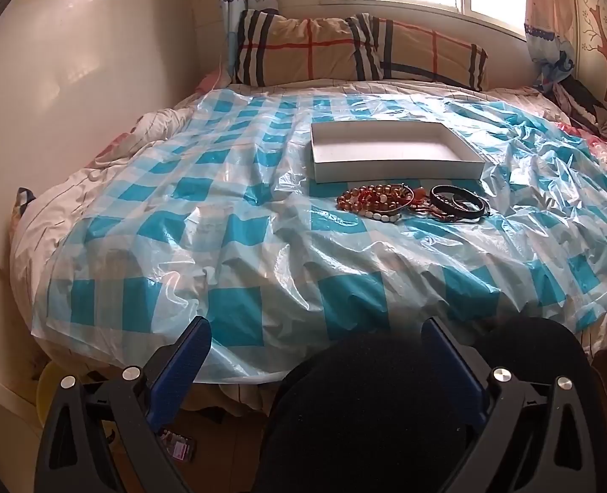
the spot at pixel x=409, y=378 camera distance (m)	0.135
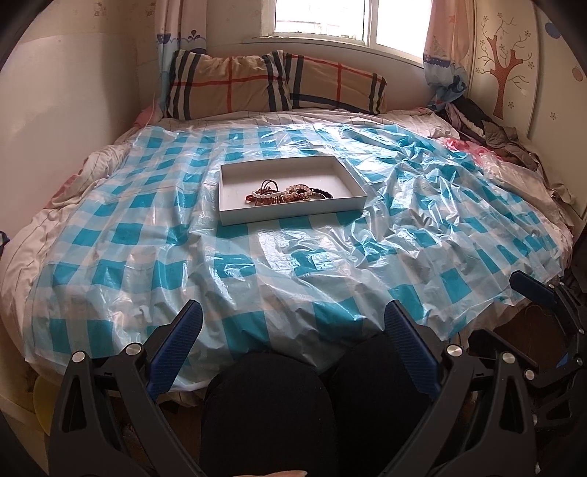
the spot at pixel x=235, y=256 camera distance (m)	0.323
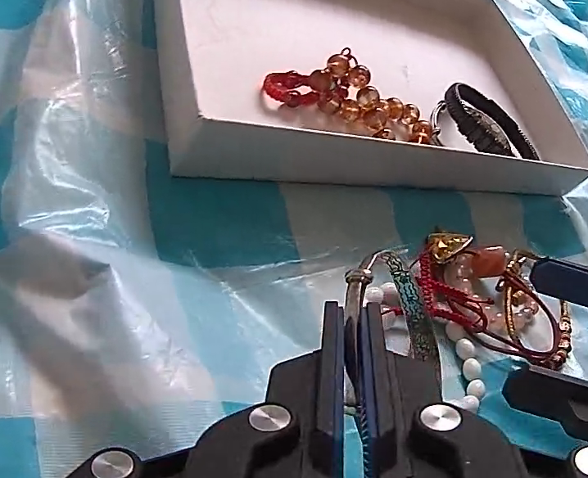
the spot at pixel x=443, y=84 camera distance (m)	0.326
